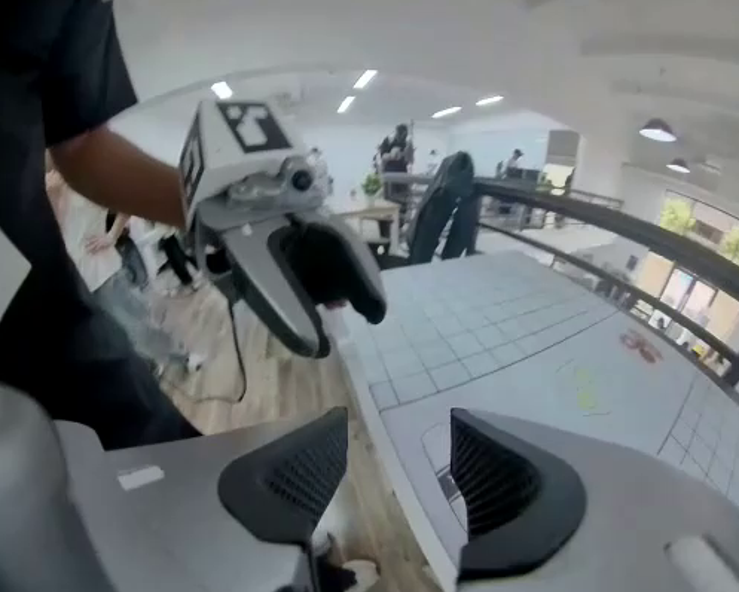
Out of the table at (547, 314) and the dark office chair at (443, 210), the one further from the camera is the dark office chair.
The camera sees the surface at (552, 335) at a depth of 0.397 m.
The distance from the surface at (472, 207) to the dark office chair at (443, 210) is 0.144 m.
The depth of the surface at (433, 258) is 1.151 m.
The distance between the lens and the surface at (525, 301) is 0.517 m.
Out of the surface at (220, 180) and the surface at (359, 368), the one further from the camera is the surface at (359, 368).
